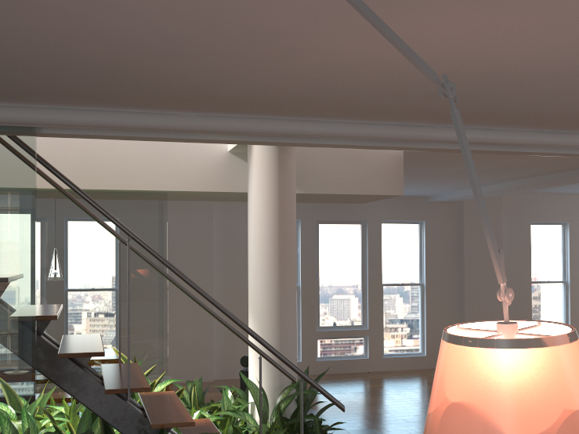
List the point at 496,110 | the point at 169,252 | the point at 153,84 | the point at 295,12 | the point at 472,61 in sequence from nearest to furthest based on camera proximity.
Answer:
the point at 295,12, the point at 472,61, the point at 153,84, the point at 496,110, the point at 169,252

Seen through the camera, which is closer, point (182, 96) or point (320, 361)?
point (182, 96)

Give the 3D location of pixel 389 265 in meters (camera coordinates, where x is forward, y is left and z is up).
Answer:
(10.96, -1.56, -0.77)

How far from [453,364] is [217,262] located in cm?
898

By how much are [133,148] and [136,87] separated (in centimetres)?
282

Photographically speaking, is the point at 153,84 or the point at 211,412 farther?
the point at 211,412

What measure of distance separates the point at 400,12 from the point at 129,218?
387 centimetres

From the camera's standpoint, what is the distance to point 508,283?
11.4m

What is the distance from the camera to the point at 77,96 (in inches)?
99.4

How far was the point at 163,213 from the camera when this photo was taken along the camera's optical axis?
5318 millimetres

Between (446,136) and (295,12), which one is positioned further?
(446,136)

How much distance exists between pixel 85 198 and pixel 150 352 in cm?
250

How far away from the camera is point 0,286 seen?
2.67 meters

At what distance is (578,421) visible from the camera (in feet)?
3.63

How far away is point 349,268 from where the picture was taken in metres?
10.7

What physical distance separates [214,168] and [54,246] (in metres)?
1.32

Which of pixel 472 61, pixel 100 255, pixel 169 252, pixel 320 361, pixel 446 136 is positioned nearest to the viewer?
pixel 472 61

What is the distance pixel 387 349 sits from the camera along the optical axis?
10822 millimetres

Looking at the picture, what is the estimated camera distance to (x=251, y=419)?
14.5 ft

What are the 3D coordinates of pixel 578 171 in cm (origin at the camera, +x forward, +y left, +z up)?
(766, -314, 49)

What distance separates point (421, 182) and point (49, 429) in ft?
20.4

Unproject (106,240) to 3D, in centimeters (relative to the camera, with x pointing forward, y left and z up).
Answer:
(519, 137, -18)

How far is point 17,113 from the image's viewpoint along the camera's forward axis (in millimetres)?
2631
